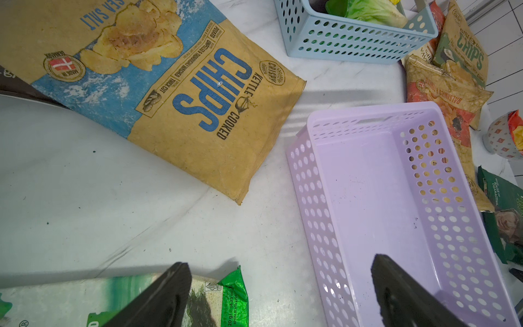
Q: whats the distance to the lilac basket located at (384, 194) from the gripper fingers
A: Around 282mm.
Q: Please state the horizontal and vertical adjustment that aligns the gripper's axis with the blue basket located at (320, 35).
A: 74mm to the right / 124mm up.
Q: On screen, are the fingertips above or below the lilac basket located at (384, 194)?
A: Below.
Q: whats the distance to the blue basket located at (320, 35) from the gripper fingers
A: Around 297mm.
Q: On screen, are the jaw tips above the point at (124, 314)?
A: Yes.
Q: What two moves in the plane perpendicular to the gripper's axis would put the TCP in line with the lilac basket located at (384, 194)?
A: 189mm to the right / 91mm down.
